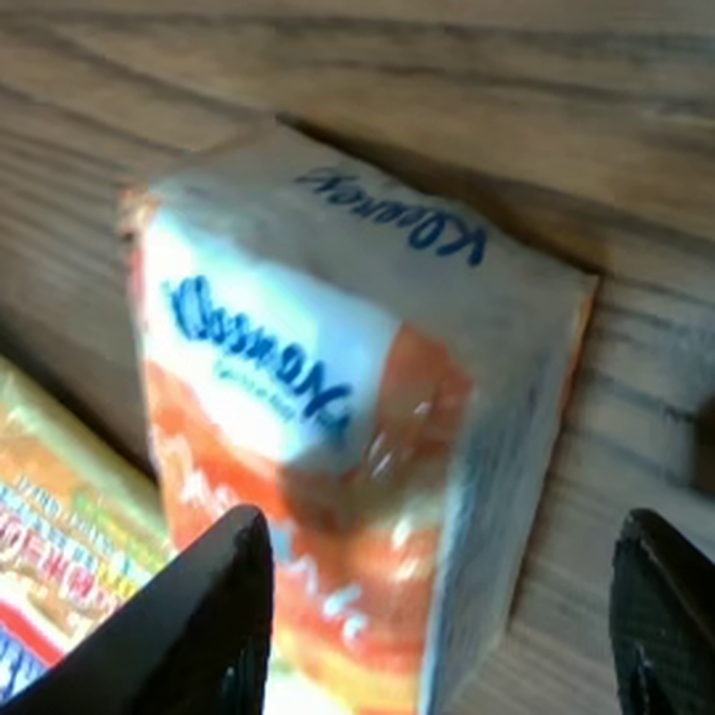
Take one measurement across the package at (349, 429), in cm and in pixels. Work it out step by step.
Real span ≈ 5.1 cm
Endpoints: (147, 375), (541, 482)
Span in pixels = √((541 - 147)² + (482 - 375)²) = 408 px
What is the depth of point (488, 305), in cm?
9.1
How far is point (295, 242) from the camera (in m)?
0.10
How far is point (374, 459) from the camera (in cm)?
9.1
